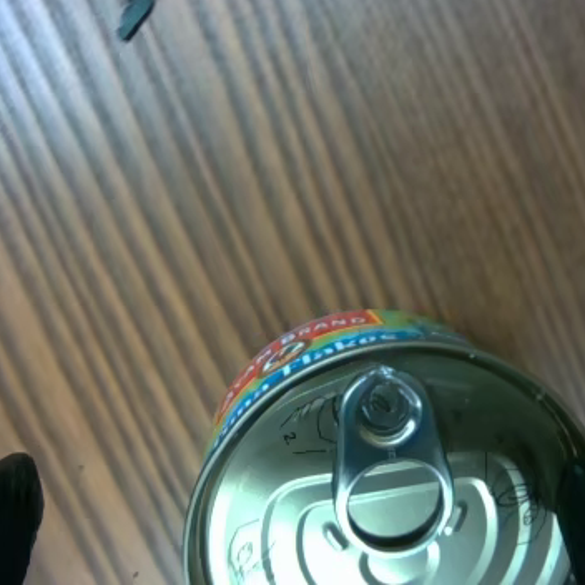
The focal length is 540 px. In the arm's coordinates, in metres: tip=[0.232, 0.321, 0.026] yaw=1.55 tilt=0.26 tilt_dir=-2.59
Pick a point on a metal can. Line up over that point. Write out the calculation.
Metal can: at (381, 471)
Where the gripper would land: (299, 482)
Error right in the image ≈ 0.014 m
Error up in the image ≈ 0.005 m
Image right, in the arm's axes = (cos(yaw), sin(yaw)) = (cos(1.55), sin(1.55)) = (0.021, 1.000)
Image up, in the arm's axes = (-sin(yaw), cos(yaw)) = (-1.000, 0.021)
Move = error right × image right + error up × image up = 0.014 × (0.021, 1.000) + 0.005 × (-1.000, 0.021) = (-0.005, 0.014) m
Target = tip + move = (0.232, 0.321) + (-0.005, 0.014) = (0.227, 0.335) m
Distance to move = √((-0.005)² + 0.014²) = 0.015 m
Lined up before the move (within 0.02 m)? 0.015 < 0.02, so yes
